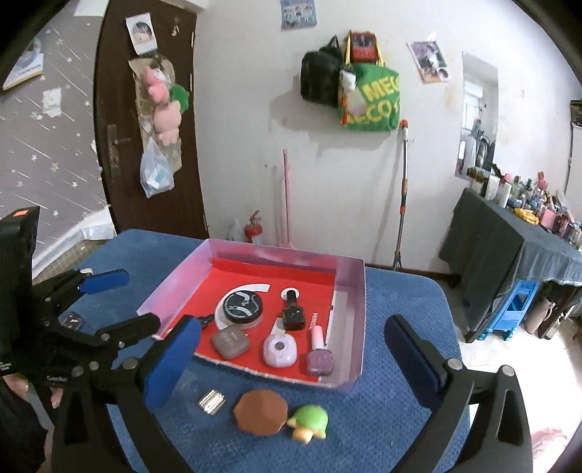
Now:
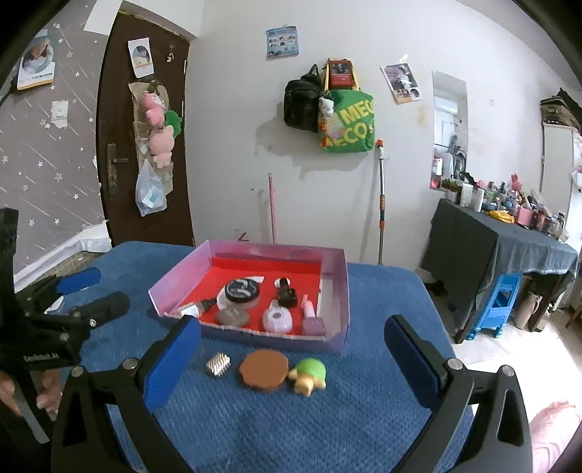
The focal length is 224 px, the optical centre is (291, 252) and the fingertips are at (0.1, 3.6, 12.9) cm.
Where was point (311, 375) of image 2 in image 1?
[311, 428]
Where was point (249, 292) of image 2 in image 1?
[250, 312]
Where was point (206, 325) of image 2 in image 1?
[200, 357]
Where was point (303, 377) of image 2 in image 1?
[302, 429]
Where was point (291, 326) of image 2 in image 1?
[295, 357]
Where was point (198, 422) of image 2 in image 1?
[192, 458]
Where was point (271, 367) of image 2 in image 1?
[269, 412]
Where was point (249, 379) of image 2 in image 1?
[244, 425]
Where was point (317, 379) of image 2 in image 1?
[317, 430]
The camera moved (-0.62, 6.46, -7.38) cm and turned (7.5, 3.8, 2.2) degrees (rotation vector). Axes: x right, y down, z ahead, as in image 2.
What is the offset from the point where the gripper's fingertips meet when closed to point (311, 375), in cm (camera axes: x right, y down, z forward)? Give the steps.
Match in image 1: (311, 428)
Lens distortion: too large to triangulate
Estimated depth ≈ 23.2 cm
Right of the camera ≈ 2.3 cm
Down from the camera ≈ 14.4 cm
Offset = (right, down, depth) − fingertips = (2.3, 14.4, 23.2) − (0.1, 3.6, 12.9) = (2.2, 10.8, 10.3) cm
Is that point where the fingertips would close? no
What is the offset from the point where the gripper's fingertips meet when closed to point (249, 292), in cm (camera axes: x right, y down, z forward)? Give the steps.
Match in image 1: (250, 312)
Lens distortion: small
With the camera's turn undone = (250, 312) rotated by (-7.5, -3.8, -2.2) degrees = (235, 348)
Shift in y = 348 − 292 = 56 px
Pixels from centre = 348 − 252 = 96 px
Depth = (focal length × move down − pixels from centre × move ahead) ÷ shift = (224 × 6.46 − 96 × (-7.38)) ÷ 56 = (1447.04 − (-708.48)) ÷ 56 = 2155.52 ÷ 56 = 38.5 cm
Right of the camera ≈ -7.4 cm
Down from the camera ≈ 7.1 cm
Offset = (right, down, depth) − fingertips = (-7.4, 7.1, 38.5) − (0.1, 3.6, 12.9) = (-7.5, 3.5, 25.6) cm
Is that point where the fingertips would close? no
